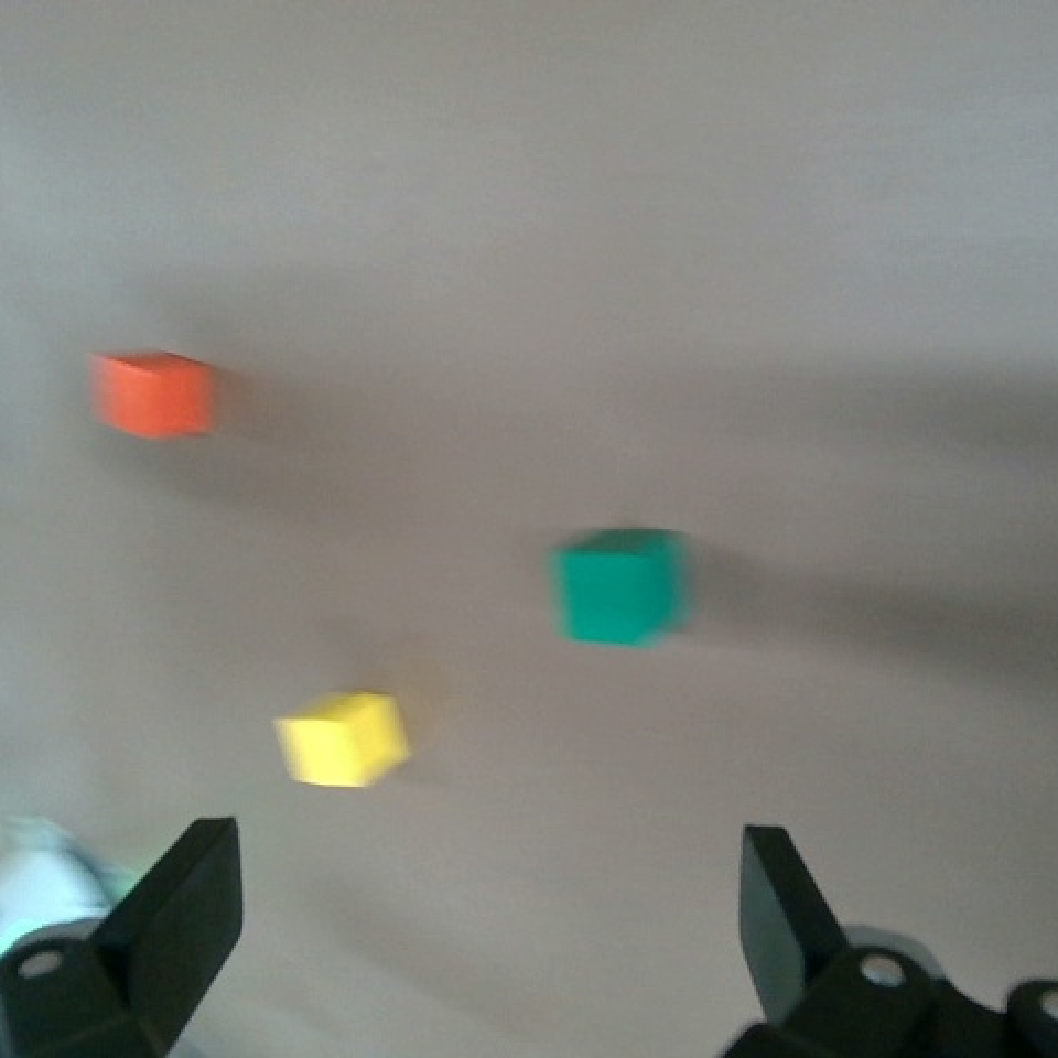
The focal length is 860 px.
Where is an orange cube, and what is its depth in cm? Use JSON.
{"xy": [148, 395], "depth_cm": 58.7}
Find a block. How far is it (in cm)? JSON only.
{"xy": [344, 739], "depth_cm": 57.5}
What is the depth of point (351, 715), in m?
0.58
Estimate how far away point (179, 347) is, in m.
0.62
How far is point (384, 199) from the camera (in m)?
0.49
